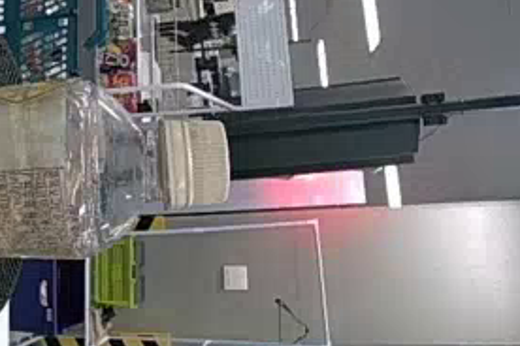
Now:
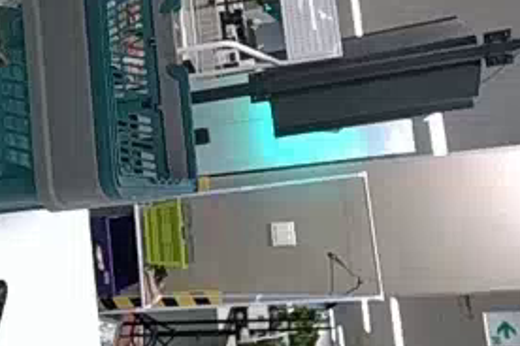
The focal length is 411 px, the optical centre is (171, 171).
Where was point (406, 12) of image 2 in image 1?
[365, 70]
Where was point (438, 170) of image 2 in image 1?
[386, 222]
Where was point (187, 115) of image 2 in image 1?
hidden
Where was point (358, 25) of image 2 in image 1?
[325, 78]
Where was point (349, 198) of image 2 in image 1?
[300, 245]
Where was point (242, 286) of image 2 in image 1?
[191, 331]
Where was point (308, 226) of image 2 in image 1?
[259, 271]
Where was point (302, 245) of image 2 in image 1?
[253, 290]
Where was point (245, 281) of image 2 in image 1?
[194, 325]
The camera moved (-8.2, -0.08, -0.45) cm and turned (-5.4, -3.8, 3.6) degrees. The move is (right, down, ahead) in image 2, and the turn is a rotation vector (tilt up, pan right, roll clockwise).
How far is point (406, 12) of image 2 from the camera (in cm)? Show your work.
Match in image 1: (365, 70)
Lens distortion: small
Without the rotation = (365, 70) rotated by (5.4, 3.8, -3.6) degrees = (398, 10)
Disparity in x = 398 - 406 = -8 px, too small to triangulate
Estimated depth ≈ 407.6 cm
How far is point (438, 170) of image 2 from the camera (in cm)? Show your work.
Match in image 1: (386, 222)
Lens distortion: small
Without the rotation = (386, 222) rotated by (5.4, 3.8, -3.6) degrees = (422, 169)
Disparity in x = 422 - 438 = -16 px
Pixels from centre = 422 - 171 = 251 px
Depth = (focal length · move right - pixels from centre · move ahead) / disparity = (411 · (-8.2) - 251 · (-0.45)) / (-16) = (-3370.2 - (-112.95)) / (-16) = -3257.25 / (-16) = 203.6 cm
